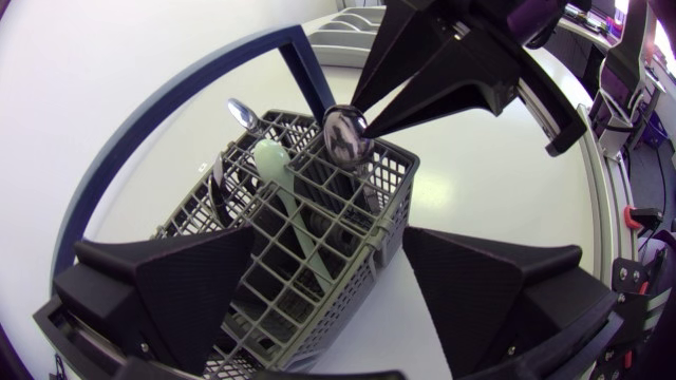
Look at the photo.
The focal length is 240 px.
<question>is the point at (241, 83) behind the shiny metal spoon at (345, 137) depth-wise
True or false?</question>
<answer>true</answer>
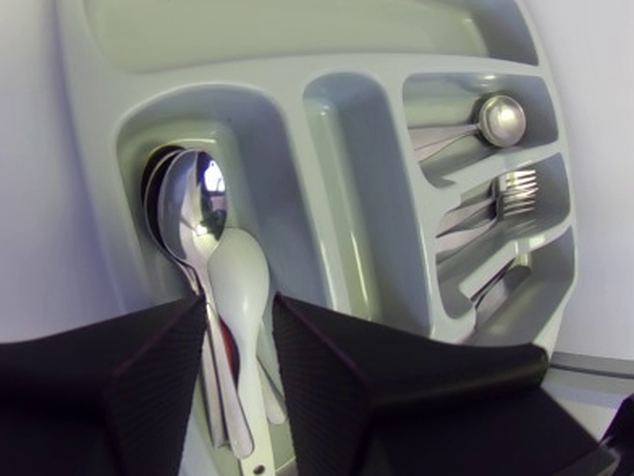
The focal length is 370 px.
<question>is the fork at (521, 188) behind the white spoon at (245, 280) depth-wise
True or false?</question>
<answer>true</answer>
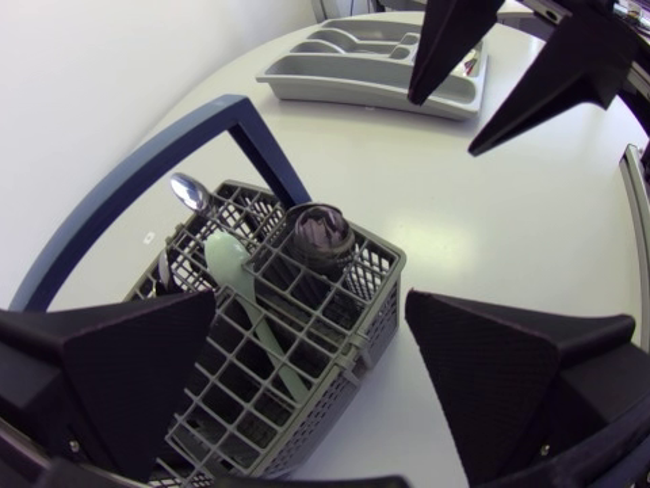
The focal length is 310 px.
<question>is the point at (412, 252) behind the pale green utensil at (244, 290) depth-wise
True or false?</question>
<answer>true</answer>
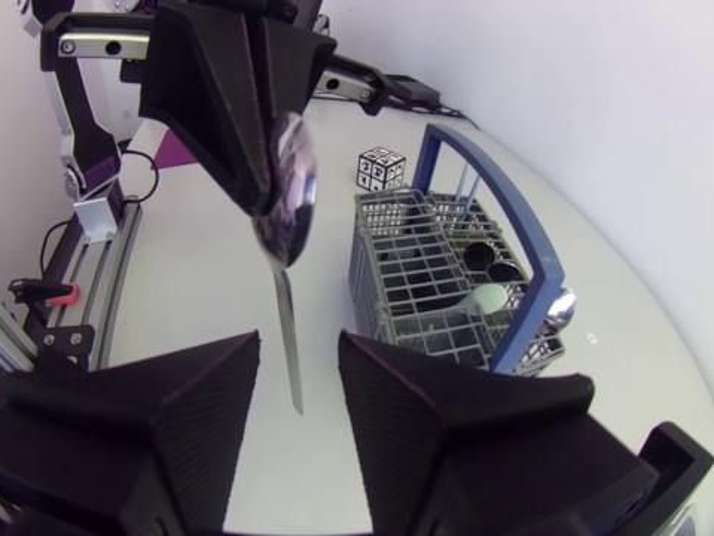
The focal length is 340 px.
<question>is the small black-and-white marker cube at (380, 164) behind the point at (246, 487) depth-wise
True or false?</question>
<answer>true</answer>
